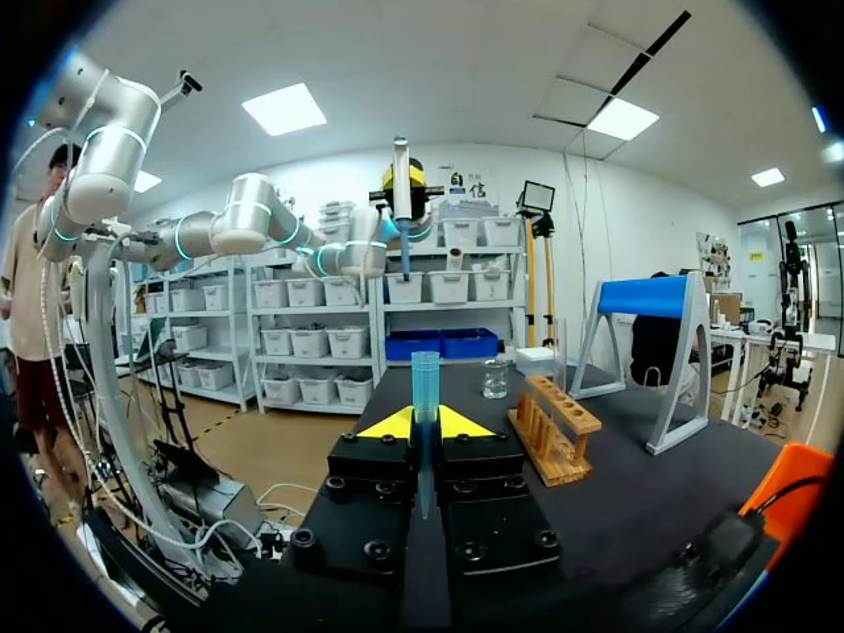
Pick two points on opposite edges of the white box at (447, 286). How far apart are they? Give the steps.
Actual size: about 25.9 cm
Edges: (431, 286), (467, 286)
Size in the image = 467 - 431 = 36 px
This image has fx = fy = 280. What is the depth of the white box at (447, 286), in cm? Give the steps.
Distance = focal length * actual size / size in the image = 280 * 25.9 / 36 = 201.4 cm
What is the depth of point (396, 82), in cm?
158.9
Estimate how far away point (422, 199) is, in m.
0.47
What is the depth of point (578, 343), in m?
2.61
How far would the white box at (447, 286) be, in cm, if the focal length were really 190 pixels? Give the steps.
Distance = focal length * actual size / size in the image = 190 * 25.9 / 36 = 136.7 cm
